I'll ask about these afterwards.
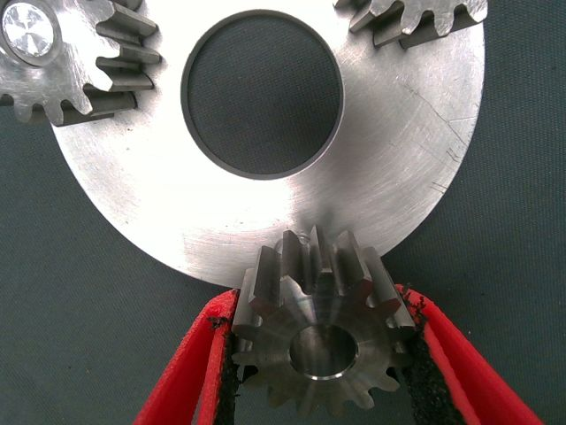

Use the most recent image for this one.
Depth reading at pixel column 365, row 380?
8.0 cm

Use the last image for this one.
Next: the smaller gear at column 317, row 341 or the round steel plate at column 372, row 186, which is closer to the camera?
the smaller gear

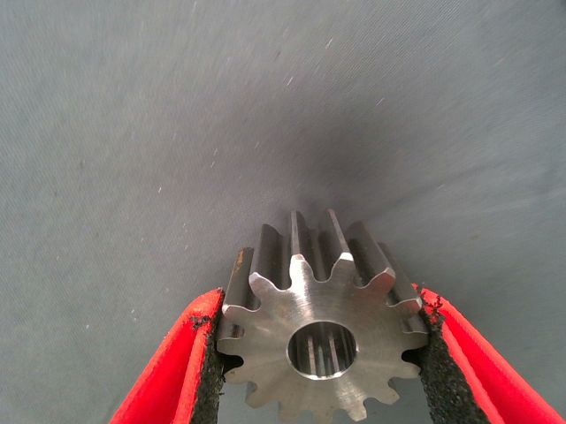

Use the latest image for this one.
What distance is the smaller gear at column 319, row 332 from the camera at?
8.4 cm

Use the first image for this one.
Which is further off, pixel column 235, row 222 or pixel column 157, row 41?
pixel column 235, row 222

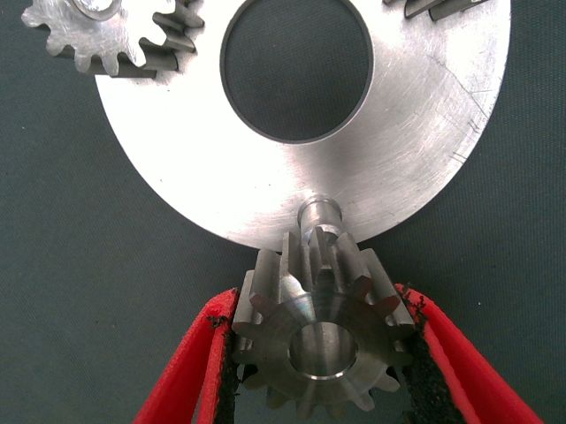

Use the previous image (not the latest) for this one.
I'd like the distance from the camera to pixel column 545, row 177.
12.4 cm

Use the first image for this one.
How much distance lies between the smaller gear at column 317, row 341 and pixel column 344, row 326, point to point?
1.1 cm

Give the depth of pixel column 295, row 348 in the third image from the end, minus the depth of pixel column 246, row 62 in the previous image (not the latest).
-3.0 cm

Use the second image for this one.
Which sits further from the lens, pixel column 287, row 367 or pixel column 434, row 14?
pixel column 434, row 14

